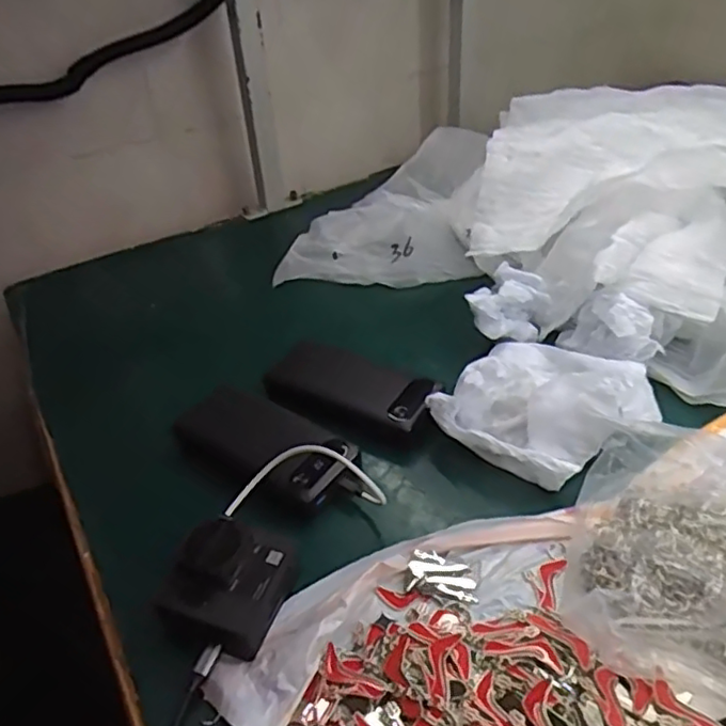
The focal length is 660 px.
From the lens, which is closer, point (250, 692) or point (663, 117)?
point (250, 692)

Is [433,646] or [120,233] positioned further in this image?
[120,233]

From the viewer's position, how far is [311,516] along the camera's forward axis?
1.631 ft

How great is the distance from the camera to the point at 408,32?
1027mm

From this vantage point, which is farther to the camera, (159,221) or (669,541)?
(159,221)

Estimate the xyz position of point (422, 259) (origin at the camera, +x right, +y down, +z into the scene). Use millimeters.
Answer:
(68, -118, 755)

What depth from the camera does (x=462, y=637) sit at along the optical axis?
41.3 cm

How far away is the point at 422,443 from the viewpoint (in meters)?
0.564

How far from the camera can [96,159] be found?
35.17 inches

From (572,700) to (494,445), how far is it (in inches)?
7.13

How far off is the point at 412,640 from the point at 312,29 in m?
0.852

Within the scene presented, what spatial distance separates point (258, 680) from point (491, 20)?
1.056 m

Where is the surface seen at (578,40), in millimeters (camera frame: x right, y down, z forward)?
(380, -570, 1160)

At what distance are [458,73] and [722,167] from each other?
0.534m

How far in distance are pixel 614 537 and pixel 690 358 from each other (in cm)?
25.3

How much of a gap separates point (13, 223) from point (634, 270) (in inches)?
30.01

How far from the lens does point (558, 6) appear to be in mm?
1115

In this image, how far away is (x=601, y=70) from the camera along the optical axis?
3.945 ft

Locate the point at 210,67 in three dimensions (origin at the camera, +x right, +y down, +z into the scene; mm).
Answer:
(-206, -401, 892)

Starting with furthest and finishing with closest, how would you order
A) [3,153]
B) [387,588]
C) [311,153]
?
[311,153] → [3,153] → [387,588]

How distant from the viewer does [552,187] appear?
0.678m

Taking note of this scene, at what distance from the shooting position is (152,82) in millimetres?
863

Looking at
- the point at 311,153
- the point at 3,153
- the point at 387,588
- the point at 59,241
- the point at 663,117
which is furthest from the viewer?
the point at 311,153
